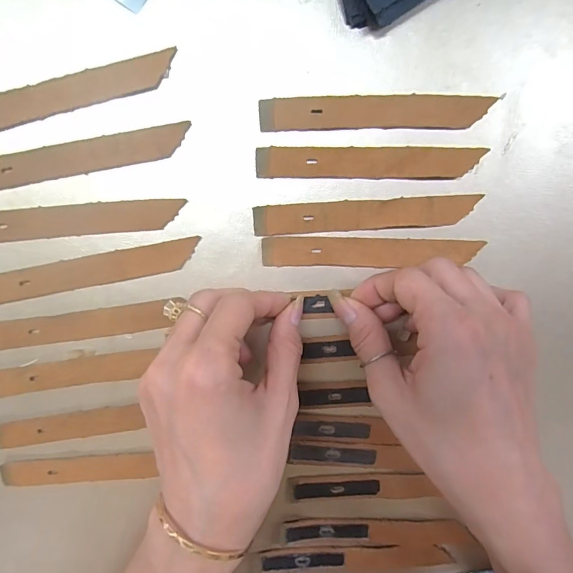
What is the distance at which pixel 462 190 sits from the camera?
0.764 ft

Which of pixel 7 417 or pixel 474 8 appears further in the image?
pixel 7 417

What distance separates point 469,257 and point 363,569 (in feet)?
0.695

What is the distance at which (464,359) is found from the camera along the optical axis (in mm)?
171

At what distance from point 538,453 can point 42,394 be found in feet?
0.858

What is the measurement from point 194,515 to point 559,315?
0.769 ft

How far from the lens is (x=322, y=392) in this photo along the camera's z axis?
0.248 m

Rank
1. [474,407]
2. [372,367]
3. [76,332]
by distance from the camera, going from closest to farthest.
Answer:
1. [474,407]
2. [372,367]
3. [76,332]

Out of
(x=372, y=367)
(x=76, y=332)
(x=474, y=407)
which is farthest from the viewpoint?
(x=76, y=332)

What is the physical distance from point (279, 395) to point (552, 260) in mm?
183

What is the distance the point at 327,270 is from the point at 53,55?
0.601 ft

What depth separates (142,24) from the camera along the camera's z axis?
0.210 m

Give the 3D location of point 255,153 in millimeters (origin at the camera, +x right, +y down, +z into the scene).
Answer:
(-17, -73, 225)

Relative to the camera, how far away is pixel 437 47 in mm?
221

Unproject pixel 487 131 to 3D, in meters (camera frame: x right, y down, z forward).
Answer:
(0.112, -0.086, 0.228)

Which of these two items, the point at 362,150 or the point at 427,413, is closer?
the point at 427,413

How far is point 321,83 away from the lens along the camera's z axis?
22.0 centimetres

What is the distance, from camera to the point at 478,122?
227mm

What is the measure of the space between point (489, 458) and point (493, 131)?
0.171 meters

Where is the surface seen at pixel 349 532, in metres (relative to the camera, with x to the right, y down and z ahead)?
(0.041, 0.159, 0.264)

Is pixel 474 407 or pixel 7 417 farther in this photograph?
pixel 7 417

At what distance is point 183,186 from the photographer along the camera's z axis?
0.739 ft

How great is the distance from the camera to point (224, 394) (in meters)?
0.171
